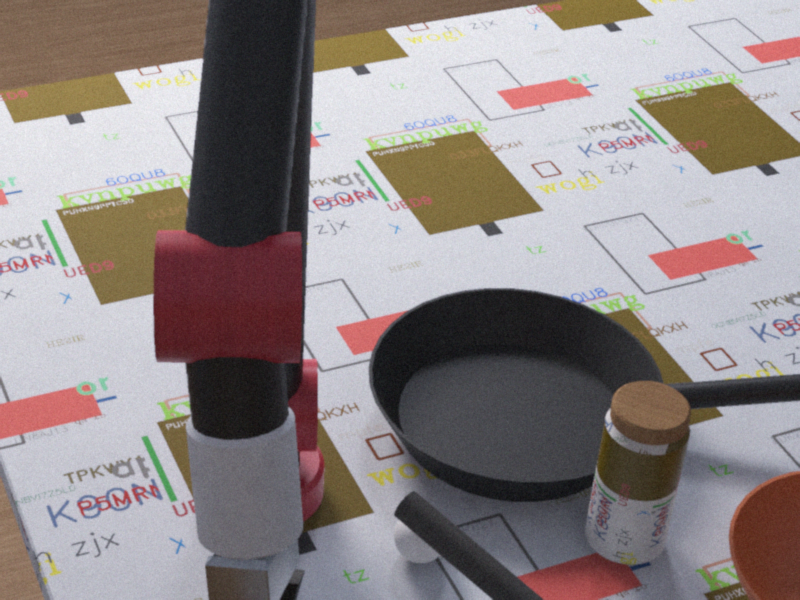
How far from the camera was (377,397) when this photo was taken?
127.9 centimetres

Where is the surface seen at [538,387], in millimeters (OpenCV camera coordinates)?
(116, 74, 1362)

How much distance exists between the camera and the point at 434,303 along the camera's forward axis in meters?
1.38

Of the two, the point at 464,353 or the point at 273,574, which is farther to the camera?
the point at 464,353

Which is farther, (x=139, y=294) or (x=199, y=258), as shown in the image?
(x=139, y=294)

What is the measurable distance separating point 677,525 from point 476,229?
0.41 m

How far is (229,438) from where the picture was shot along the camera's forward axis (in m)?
0.84

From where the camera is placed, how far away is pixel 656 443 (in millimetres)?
1133

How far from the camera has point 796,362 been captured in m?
1.42

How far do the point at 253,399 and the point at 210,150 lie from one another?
13.0 cm

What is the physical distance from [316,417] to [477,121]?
620 mm

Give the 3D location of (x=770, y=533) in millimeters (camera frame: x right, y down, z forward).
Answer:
(278, 175, 1214)

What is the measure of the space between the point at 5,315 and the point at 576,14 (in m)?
0.82

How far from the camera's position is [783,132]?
1.72m

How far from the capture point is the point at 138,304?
4.676 feet

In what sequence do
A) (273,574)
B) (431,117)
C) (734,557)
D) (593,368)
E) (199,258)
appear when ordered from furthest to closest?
(431,117), (593,368), (734,557), (273,574), (199,258)

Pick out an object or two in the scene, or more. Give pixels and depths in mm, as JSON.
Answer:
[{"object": "jar", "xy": [638, 472], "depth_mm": 1148}]

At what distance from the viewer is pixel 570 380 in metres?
1.37
